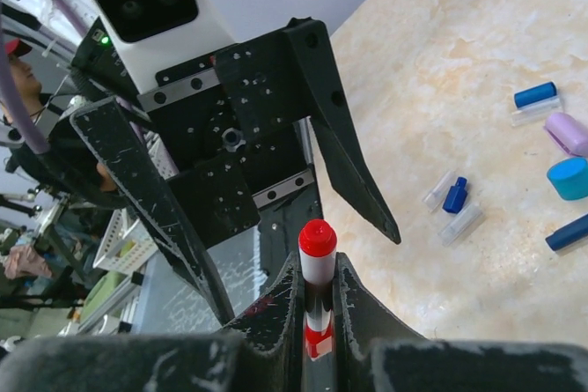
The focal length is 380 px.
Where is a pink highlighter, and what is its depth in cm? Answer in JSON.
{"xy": [575, 138], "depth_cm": 27.5}
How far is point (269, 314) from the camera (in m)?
0.09
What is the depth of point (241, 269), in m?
0.55
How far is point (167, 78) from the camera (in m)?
0.19
